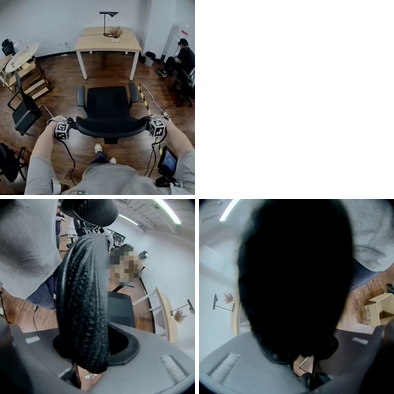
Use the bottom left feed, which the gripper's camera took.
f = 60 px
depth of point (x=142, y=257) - 2.07 metres.
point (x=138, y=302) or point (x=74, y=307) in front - Point (x=74, y=307).
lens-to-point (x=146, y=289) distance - 1.80 metres.
